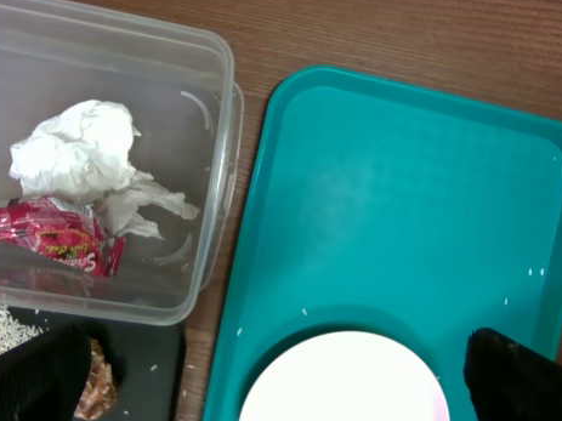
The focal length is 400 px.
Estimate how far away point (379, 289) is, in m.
0.36
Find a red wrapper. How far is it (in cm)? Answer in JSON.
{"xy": [50, 226], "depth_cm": 28.6}
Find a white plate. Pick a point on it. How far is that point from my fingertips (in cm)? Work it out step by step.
Where the fingertips would meet: pixel (274, 343), depth ~ 9.5 cm
White plate: pixel (348, 376), depth ~ 35.3 cm
Forward = object depth - fingertip depth = 35.3 - 9.5 = 25.8 cm
Right of the fingertips ~ 6.4 cm
Down from the fingertips ~ 12.2 cm
Total distance = sqrt(forward**2 + right**2 + down**2) = sqrt(25.8**2 + 6.4**2 + 12.2**2) = 29.2 cm
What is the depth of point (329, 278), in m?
0.35
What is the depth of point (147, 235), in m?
0.33
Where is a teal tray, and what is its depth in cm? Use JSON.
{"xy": [421, 191], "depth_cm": 35.7}
